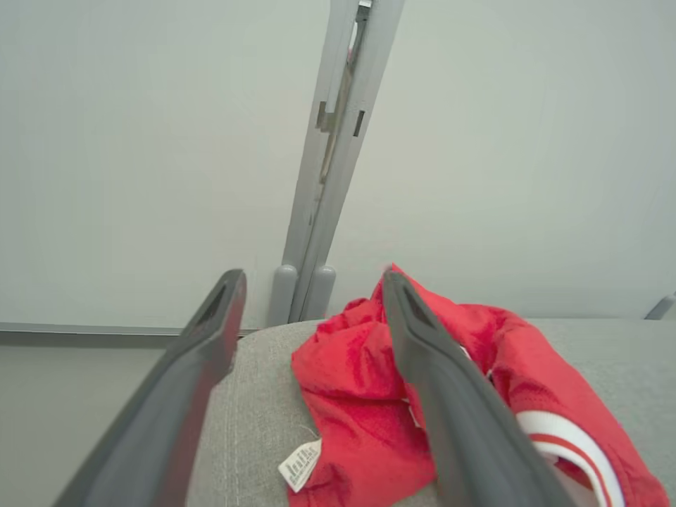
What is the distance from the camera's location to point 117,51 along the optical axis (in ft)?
1.219

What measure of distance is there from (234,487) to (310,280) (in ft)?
1.389

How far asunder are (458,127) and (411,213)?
0.491 ft

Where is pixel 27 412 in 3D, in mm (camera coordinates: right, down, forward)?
(-494, 256, 490)

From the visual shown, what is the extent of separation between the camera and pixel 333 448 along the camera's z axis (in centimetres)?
19.5

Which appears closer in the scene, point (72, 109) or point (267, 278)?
point (72, 109)

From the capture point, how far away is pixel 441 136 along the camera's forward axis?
0.540 m

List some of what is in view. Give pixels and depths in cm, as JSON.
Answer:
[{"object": "garment", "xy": [365, 394], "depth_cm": 22.7}]

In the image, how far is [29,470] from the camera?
1.418ft

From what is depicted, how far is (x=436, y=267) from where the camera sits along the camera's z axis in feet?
2.268

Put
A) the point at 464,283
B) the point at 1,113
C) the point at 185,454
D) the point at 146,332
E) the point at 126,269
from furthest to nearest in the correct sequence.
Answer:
1. the point at 464,283
2. the point at 146,332
3. the point at 126,269
4. the point at 1,113
5. the point at 185,454

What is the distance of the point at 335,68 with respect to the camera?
0.452 m

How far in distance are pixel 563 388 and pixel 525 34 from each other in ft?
1.612

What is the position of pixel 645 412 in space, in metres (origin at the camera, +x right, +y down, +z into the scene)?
(0.268, 0.139, 0.319)

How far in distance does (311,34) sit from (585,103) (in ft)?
1.442

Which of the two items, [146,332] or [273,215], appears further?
[146,332]

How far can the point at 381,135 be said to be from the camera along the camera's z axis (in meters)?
0.518

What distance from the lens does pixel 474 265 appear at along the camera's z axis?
2.330 ft
